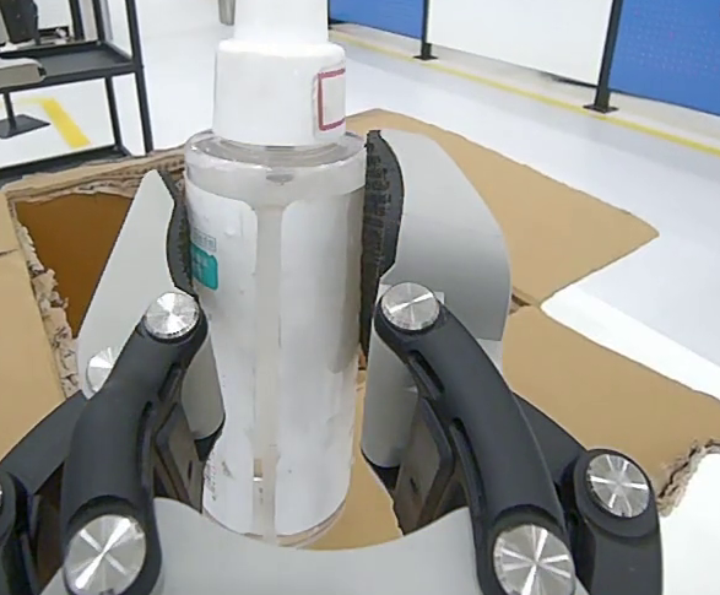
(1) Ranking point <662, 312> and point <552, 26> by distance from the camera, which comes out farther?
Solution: point <552, 26>
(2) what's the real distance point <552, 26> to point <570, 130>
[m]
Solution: 0.78 metres
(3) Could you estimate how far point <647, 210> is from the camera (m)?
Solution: 2.10 metres
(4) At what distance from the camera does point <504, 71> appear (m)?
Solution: 3.50 metres
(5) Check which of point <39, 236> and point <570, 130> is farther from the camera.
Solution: point <570, 130>
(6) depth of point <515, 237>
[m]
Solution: 0.37 metres
